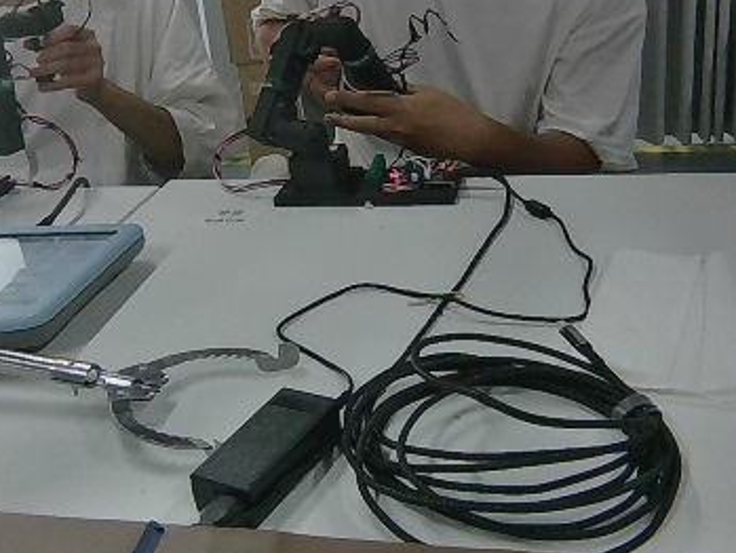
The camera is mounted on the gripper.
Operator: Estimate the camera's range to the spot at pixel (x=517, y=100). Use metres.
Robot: 1.360
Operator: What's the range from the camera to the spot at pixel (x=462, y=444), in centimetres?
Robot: 63.4
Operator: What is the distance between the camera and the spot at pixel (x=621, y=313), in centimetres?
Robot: 77.1
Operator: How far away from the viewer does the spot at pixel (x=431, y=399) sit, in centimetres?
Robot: 65.5
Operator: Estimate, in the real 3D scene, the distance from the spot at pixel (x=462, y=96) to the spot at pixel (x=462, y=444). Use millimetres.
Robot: 817
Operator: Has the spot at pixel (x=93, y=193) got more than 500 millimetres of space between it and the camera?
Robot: yes
